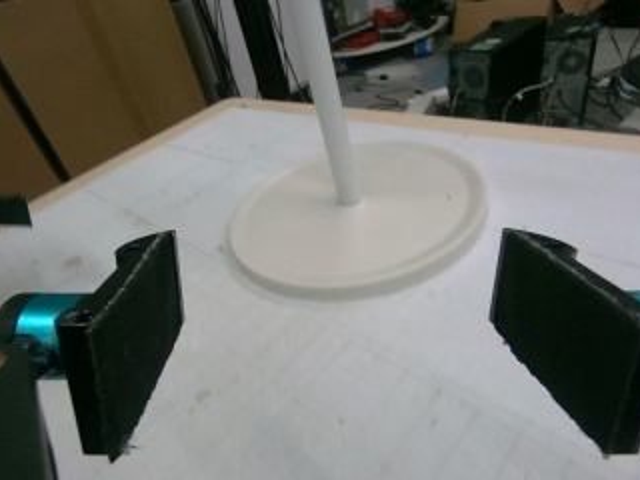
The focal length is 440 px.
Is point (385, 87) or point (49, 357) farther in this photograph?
point (385, 87)

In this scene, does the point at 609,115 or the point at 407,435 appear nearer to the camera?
the point at 407,435

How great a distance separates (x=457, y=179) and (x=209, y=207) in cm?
23.4

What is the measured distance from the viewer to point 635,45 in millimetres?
1887

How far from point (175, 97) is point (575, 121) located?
1.732m

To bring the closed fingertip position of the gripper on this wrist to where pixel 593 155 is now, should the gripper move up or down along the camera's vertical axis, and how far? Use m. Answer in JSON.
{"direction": "up", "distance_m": 0.074}

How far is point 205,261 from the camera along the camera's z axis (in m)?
0.355

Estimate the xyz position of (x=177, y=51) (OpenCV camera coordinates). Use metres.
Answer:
(-0.699, -0.925, 2.074)

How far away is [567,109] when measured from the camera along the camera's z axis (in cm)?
155.9

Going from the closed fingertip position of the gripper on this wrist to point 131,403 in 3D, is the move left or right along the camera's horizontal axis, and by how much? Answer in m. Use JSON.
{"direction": "left", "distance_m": 0.035}

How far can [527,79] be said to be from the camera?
1.621 metres

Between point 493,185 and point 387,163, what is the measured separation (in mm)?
92

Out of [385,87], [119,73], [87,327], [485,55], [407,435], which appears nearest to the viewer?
[87,327]

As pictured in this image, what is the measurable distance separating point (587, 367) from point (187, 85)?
2347mm

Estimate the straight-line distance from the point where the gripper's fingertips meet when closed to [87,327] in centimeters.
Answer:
6.2

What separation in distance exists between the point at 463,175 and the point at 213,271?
8.43 inches

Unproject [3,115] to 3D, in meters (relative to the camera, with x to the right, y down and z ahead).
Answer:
(-1.258, -0.497, 1.634)

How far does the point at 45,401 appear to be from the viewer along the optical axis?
0.877 ft

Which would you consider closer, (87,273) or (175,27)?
(87,273)

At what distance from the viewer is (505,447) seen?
19.4 cm

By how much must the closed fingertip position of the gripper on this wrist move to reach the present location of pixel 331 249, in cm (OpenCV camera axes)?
(0.6, 0.0, 19.9)

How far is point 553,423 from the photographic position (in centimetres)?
19.8

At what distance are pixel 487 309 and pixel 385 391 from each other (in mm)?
79

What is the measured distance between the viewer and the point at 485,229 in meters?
0.313

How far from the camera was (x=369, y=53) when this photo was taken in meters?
2.798

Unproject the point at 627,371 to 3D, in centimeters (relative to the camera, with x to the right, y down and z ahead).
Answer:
(4.3, 1.9, 6.4)

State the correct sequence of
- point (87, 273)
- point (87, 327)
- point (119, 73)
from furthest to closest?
point (119, 73) → point (87, 273) → point (87, 327)
